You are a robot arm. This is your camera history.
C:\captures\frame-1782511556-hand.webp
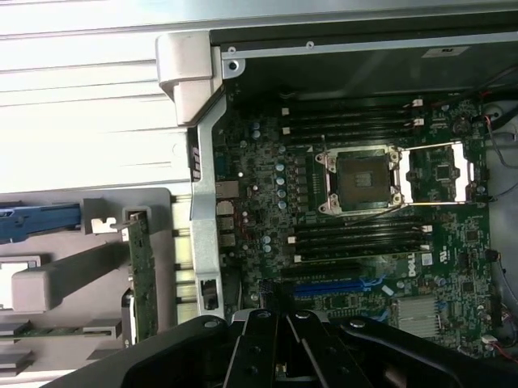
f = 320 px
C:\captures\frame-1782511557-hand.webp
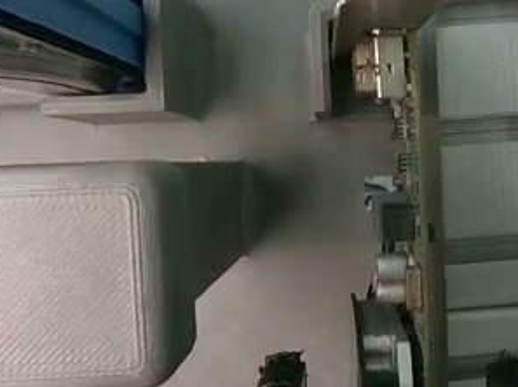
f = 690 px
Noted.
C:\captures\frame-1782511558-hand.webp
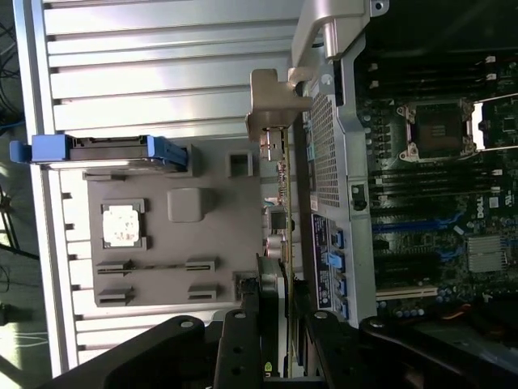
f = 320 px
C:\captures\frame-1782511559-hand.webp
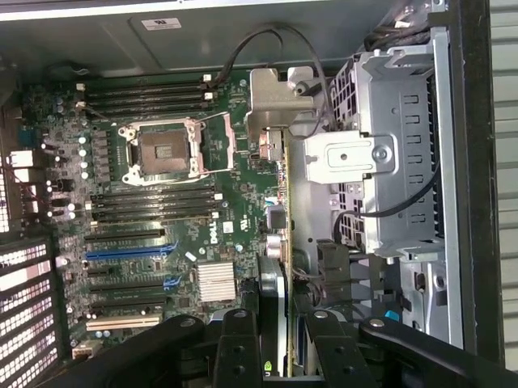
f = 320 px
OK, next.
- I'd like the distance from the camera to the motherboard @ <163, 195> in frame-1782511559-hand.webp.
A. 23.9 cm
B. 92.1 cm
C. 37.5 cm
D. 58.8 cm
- C
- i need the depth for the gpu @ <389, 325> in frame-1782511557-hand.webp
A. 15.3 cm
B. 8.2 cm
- A
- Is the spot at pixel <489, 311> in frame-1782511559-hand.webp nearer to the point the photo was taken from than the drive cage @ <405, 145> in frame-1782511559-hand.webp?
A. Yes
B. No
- A
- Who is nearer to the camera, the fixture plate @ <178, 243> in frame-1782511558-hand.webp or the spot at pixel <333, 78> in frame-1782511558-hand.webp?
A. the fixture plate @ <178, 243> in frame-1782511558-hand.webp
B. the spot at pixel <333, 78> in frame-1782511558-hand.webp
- B
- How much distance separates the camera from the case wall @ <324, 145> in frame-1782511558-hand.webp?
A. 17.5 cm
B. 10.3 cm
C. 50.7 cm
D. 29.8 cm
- D
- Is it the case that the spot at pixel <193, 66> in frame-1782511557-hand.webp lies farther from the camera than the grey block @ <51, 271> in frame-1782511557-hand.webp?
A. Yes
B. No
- A
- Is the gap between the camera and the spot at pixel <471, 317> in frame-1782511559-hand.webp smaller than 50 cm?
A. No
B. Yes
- B
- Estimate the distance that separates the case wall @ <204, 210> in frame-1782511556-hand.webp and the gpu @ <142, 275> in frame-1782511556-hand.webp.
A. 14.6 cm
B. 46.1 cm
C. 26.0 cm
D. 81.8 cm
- A
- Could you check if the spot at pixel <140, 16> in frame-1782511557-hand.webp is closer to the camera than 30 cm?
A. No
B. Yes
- B
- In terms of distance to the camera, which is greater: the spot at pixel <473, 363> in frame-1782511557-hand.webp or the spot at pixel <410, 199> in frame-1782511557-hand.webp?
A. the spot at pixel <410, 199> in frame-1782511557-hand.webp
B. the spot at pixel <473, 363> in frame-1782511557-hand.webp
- B
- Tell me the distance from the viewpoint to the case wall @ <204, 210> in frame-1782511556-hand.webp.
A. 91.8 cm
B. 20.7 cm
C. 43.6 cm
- B
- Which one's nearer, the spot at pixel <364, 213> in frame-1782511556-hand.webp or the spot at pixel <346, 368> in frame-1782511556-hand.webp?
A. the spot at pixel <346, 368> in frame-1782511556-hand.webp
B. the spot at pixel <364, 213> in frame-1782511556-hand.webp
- A
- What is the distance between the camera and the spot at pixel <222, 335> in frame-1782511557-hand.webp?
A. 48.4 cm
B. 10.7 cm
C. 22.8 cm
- C
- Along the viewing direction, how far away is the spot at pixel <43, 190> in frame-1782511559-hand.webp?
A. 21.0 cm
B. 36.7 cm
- B
